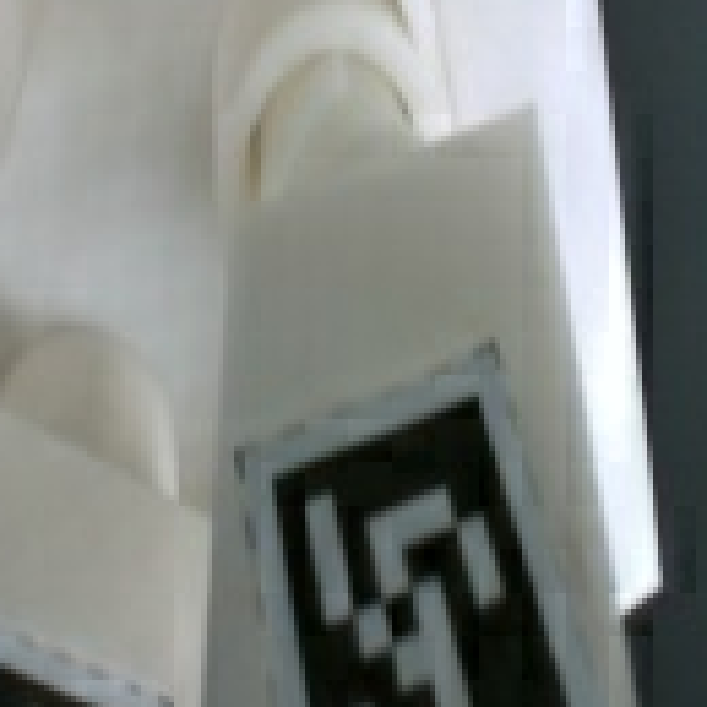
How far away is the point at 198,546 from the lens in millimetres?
136

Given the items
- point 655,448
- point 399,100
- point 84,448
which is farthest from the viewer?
point 655,448

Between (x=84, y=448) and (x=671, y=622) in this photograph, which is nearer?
(x=84, y=448)

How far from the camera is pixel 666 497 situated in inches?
7.47

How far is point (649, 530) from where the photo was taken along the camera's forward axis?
0.15m

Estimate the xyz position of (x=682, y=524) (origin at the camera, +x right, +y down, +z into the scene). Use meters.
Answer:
(0.074, 0.022, 0.193)

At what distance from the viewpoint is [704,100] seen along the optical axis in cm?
15.8

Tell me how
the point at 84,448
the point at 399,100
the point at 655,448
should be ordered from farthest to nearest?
1. the point at 655,448
2. the point at 84,448
3. the point at 399,100

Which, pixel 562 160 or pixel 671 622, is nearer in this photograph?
pixel 562 160

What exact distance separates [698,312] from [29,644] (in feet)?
0.43

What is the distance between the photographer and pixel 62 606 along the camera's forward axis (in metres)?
0.12

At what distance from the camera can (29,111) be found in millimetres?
131

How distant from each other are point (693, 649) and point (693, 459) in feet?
0.12

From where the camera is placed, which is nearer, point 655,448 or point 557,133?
point 557,133

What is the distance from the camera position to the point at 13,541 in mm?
116

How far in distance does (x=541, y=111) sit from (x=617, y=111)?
4.4 centimetres

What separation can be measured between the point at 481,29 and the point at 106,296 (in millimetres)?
68

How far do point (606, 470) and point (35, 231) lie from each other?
3.76 inches

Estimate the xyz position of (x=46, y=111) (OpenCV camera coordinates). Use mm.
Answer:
(-47, -21, 131)

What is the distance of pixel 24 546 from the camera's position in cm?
11.7

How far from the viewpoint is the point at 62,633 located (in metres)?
0.12

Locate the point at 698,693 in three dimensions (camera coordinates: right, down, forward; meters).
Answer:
(0.086, 0.048, 0.214)

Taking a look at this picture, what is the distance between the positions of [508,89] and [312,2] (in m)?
0.03
